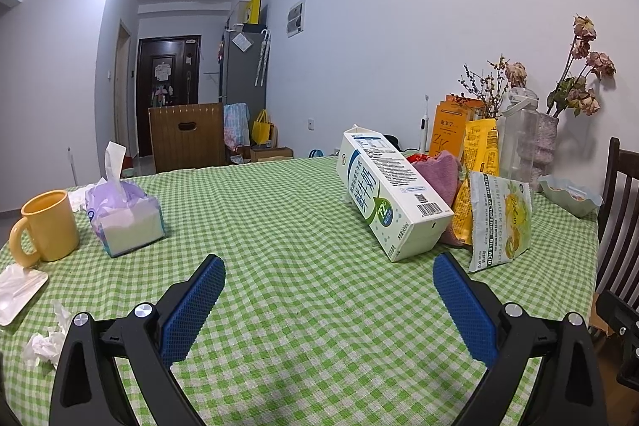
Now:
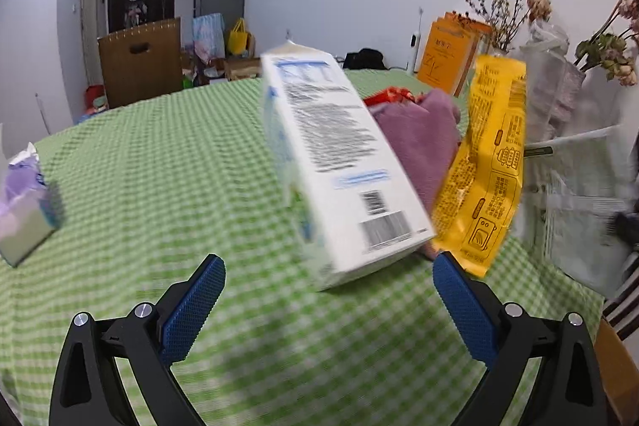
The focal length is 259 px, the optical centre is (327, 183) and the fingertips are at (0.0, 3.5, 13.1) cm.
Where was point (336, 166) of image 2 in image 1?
[400, 183]
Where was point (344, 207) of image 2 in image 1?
[407, 199]
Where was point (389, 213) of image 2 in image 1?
[430, 202]
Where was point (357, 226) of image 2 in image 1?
[416, 206]
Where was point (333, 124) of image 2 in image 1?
[393, 167]
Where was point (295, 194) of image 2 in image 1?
[378, 202]
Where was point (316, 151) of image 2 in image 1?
[388, 177]
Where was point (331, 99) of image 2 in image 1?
[388, 156]
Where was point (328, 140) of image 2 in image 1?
[393, 173]
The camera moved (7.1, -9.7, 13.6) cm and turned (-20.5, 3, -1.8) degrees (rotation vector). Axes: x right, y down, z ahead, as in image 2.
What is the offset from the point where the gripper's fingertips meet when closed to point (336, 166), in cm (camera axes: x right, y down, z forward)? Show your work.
Match in image 1: (400, 183)
Lens distortion: small
With the camera's turn undone = (400, 183) rotated by (20.5, -3, 1.8) degrees = (391, 89)
Parallax in y = 89 − 166 = -77 px
Pixels from centre = 89 − 183 = -94 px
Depth = (focal length × move down − pixels from centre × move ahead) / parallax = (259 × (-9.7) − (-94) × 13.6) / (-77) = (-2512.3 − (-1278.4)) / (-77) = -1233.9 / (-77) = 16.0 cm
Right of the camera = (x − centre x) × depth / focal length = (336 − 327) × 16.0 / 259 = 0.6 cm
Down from the camera = (y − centre y) × depth / focal length = (166 − 183) × 16.0 / 259 = -1.1 cm
Offset = (right, down, depth) − fingertips = (0.6, -1.1, 16.0) − (0.0, 3.5, 13.1) = (0.6, -4.6, 2.9) cm
If I closed now, would that point be between the fingertips? no
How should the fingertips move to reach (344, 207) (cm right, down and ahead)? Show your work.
Match in image 1: (407, 199)
Lens distortion: small
With the camera's turn undone = (407, 199) rotated by (20.5, -3, 1.8) degrees = (396, 107)
Parallax in y = 107 − 207 = -100 px
Pixels from centre = 107 − 183 = -76 px
Depth = (focal length × move down − pixels from centre × move ahead) / parallax = (259 × (-9.7) − (-76) × 13.6) / (-100) = (-2512.3 − (-1033.6)) / (-100) = -1478.7 / (-100) = 14.8 cm
Right of the camera = (x − centre x) × depth / focal length = (344 − 327) × 14.8 / 259 = 1.0 cm
Down from the camera = (y − centre y) × depth / focal length = (207 − 183) × 14.8 / 259 = 1.4 cm
Offset = (right, down, depth) − fingertips = (1.0, 1.4, 14.8) − (0.0, 3.5, 13.1) = (1.0, -2.1, 1.7) cm
If I closed now, would that point be between the fingertips? no
